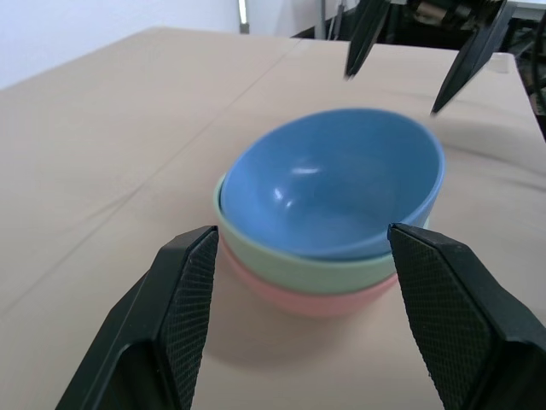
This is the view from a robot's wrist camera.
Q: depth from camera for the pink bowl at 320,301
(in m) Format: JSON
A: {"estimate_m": 0.193}
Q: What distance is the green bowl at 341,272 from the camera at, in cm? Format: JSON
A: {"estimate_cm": 17.1}
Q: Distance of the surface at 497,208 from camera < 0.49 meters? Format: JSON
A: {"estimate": true}
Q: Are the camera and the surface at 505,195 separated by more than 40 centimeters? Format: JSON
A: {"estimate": false}
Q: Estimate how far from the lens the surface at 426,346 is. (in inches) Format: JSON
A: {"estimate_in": 3.1}
